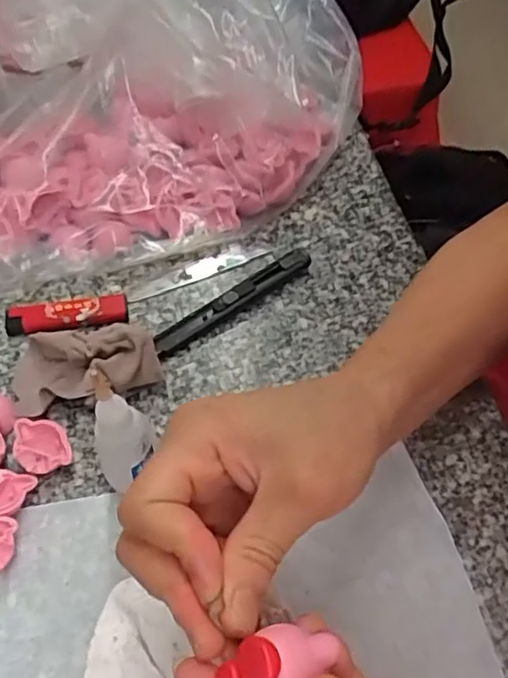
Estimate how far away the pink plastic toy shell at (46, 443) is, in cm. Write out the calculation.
Edge pixels: (12, 447), (71, 448)
Real span ≈ 3.3 cm
Apparent span = √((71 − 12)² + (448 − 447)²) = 59 px
Focal length ≈ 630 px
Depth = focal length × real span ÷ apparent span = 630 × 3.3 ÷ 59 = 35.2 cm
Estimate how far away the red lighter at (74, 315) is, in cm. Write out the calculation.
Edge pixels: (4, 322), (128, 307)
Real span ≈ 7.9 cm
Apparent span = √((128 − 4)² + (322 − 307)²) = 125 px
Depth = focal length × real span ÷ apparent span = 630 × 7.9 ÷ 125 = 39.8 cm
